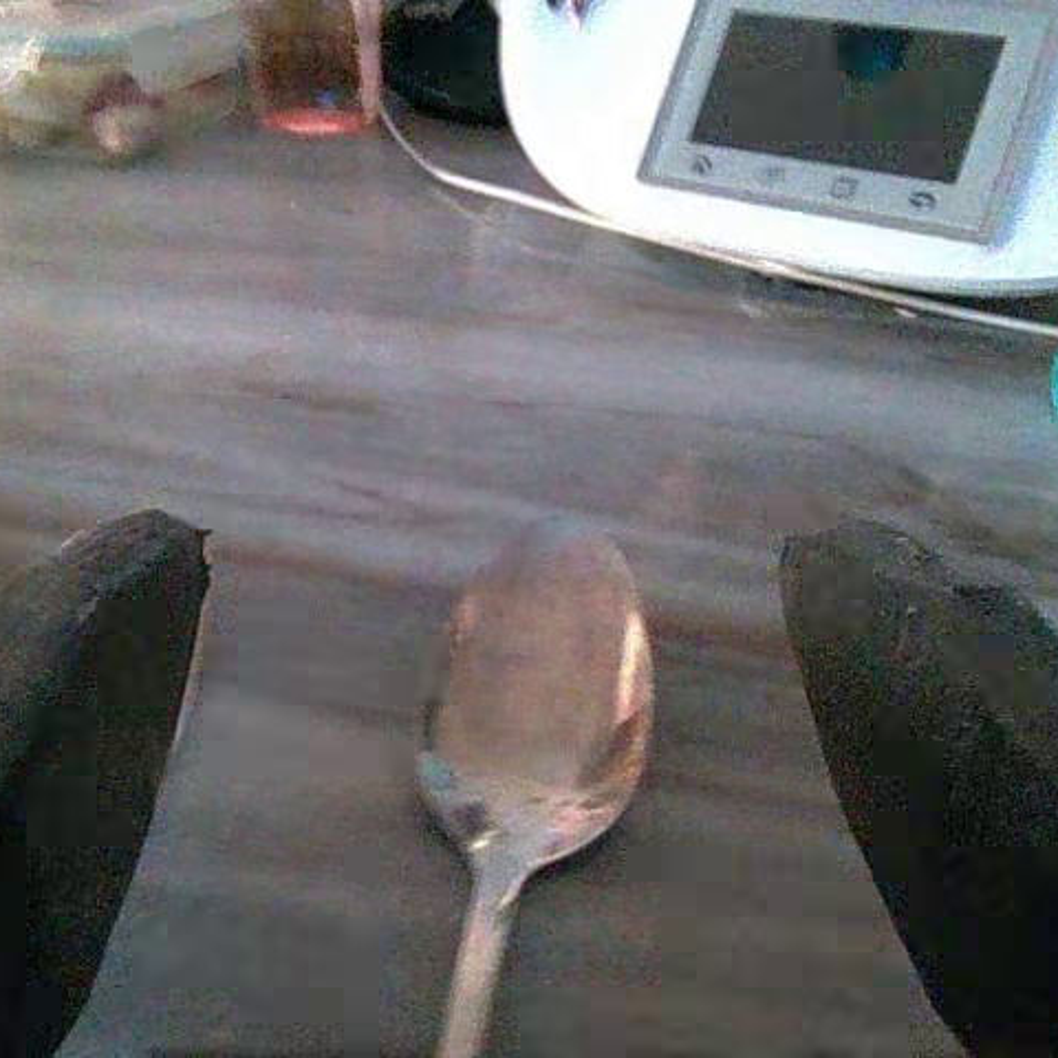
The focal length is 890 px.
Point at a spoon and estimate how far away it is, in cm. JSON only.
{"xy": [538, 675], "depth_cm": 17.4}
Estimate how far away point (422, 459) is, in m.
0.240
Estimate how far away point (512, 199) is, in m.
0.411
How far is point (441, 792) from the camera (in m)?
0.155
